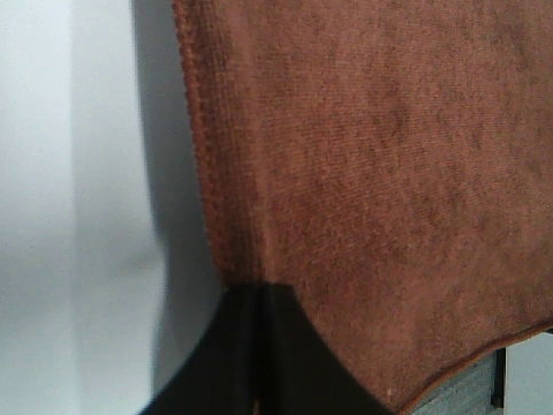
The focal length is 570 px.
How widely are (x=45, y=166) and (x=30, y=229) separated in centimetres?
1.4

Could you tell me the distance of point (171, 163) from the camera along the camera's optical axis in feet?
0.465

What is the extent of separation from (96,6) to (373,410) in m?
0.100

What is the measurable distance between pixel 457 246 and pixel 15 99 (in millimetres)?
174

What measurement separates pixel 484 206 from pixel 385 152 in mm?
76

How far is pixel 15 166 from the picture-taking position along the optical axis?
117 mm

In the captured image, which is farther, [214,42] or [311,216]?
[311,216]

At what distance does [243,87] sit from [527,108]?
0.187 m

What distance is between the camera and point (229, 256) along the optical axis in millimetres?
137

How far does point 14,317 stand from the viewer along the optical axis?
0.395 ft

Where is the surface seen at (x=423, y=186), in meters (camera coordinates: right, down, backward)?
(0.053, -0.008, -0.209)

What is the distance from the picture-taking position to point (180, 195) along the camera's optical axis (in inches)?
5.70

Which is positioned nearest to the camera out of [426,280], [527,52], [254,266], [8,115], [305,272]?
[8,115]

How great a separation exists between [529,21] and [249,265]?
0.212 meters

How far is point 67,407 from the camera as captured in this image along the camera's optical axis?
13.2cm

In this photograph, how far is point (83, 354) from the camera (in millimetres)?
133

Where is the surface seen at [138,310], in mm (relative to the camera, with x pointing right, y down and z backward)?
(-34, 25, -141)

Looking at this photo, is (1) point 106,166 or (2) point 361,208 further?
(2) point 361,208

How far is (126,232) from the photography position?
0.445 feet

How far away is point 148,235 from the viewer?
140 mm

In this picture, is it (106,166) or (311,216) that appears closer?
(106,166)

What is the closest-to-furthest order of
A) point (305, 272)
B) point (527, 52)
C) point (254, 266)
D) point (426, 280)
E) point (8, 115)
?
point (8, 115), point (254, 266), point (305, 272), point (426, 280), point (527, 52)

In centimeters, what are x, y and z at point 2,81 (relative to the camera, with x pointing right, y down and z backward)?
(-5.6, -2.6, -11.3)
